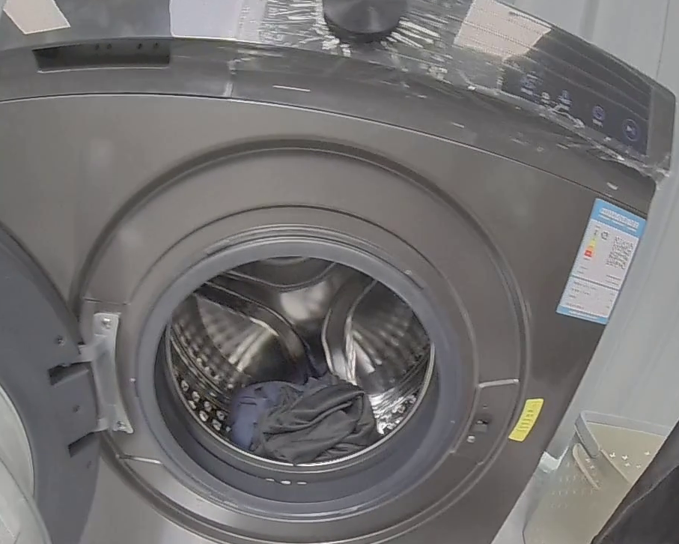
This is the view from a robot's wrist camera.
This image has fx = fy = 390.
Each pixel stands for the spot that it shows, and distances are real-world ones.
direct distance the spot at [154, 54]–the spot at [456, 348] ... 0.347 metres
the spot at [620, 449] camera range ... 0.694 metres
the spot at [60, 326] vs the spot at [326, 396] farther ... The spot at [326, 396]
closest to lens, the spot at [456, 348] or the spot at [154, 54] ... The spot at [154, 54]
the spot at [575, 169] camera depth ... 0.303 metres
